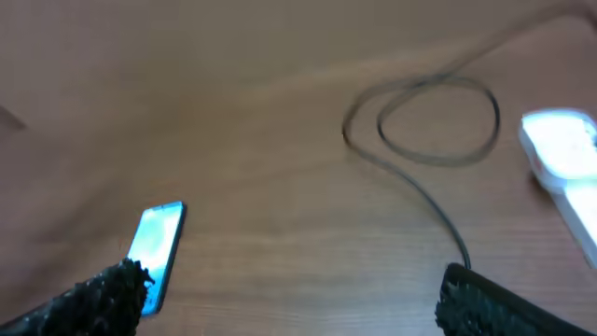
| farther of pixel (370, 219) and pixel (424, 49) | pixel (424, 49) |
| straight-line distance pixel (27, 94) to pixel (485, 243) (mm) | 1039 |
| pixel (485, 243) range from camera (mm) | 298 |
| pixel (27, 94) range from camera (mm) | 777 |
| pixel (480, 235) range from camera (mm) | 304 |
